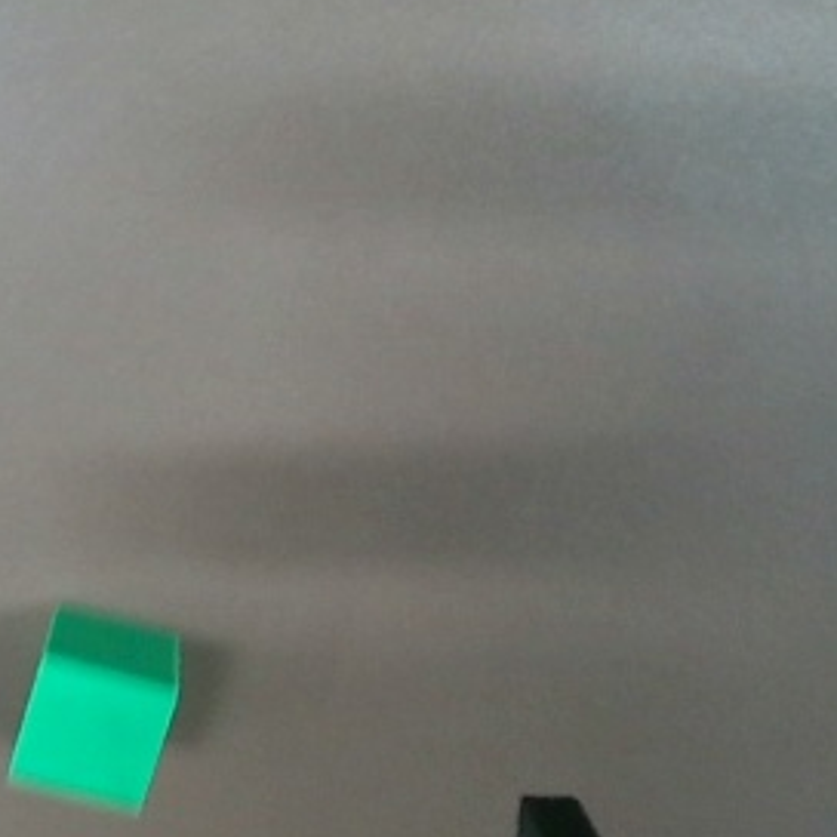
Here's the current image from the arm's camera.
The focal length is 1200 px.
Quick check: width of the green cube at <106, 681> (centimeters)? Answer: 3.5 cm
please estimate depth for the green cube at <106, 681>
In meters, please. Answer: 0.298 m
